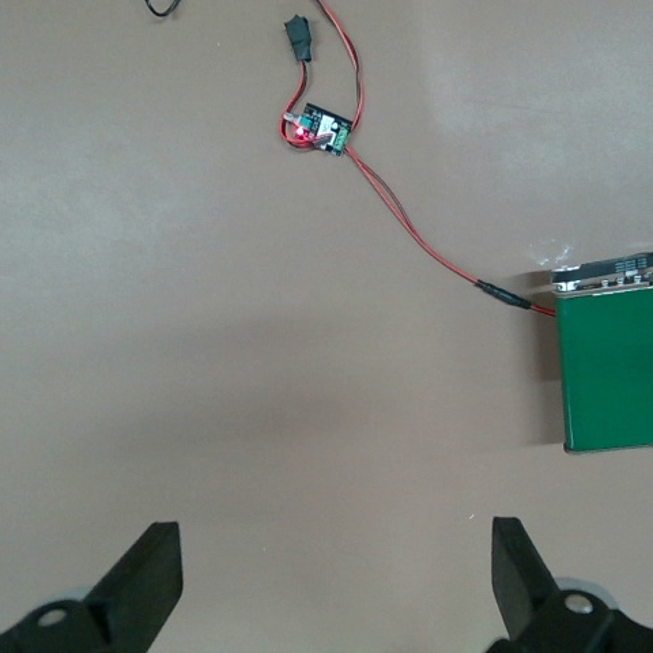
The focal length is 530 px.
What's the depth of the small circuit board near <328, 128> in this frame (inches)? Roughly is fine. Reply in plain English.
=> It's roughly 20 inches from the lens.
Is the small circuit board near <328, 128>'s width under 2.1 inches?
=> yes
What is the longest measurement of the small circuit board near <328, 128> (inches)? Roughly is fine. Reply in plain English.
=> Maybe 2 inches.
